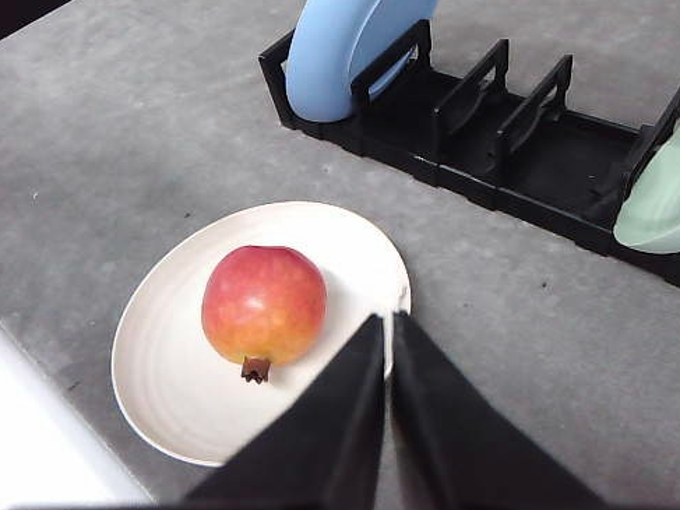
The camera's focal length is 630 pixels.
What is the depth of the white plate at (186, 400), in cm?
40.5
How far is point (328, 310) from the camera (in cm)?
44.3
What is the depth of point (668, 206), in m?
0.43
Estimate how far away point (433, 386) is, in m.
0.09
